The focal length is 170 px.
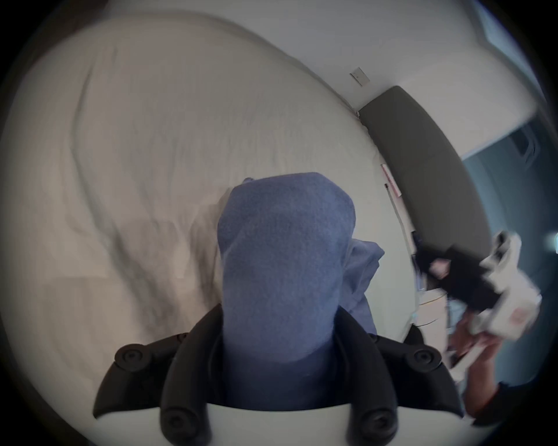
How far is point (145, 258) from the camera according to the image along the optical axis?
88 millimetres

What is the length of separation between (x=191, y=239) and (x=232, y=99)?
0.216 meters

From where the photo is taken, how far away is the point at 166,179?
113 millimetres

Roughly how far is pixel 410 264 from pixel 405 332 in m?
0.282

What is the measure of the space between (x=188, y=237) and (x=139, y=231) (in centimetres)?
3.9

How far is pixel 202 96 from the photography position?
0.529 ft

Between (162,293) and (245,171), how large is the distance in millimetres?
137

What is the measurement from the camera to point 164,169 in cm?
11.3

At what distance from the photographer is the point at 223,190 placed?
14.3cm

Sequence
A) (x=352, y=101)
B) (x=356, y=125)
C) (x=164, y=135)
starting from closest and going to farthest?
(x=164, y=135) → (x=356, y=125) → (x=352, y=101)

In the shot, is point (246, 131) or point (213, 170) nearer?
point (213, 170)

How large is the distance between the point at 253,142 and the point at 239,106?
7.4 centimetres

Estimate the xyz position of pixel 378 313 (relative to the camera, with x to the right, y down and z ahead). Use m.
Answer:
(0.183, 0.166, 0.240)

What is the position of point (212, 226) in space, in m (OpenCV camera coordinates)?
(-0.054, 0.002, 0.127)

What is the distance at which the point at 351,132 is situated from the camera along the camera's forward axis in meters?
0.578

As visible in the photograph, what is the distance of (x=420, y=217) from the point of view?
2.462 ft

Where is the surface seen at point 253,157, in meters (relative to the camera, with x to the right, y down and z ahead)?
(-0.030, -0.077, 0.180)

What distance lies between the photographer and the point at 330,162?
30.7 cm

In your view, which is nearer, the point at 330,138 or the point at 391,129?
the point at 330,138

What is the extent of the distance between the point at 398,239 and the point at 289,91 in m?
0.568

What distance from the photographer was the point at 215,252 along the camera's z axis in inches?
4.77

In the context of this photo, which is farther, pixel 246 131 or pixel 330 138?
pixel 330 138

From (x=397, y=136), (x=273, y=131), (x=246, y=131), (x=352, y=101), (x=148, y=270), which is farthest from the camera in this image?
(x=352, y=101)
